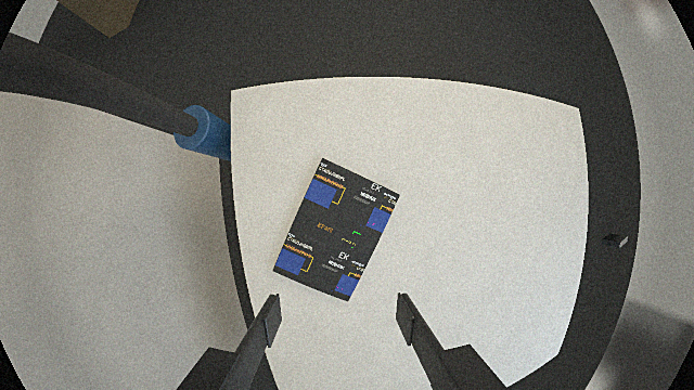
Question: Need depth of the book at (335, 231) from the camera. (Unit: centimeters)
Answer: 41.0

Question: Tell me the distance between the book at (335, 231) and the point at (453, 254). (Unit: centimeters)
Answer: 25.3

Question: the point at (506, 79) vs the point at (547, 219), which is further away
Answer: point at (506, 79)

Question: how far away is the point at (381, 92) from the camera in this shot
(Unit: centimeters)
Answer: 41.9

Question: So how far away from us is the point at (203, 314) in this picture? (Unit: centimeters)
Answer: 66.2

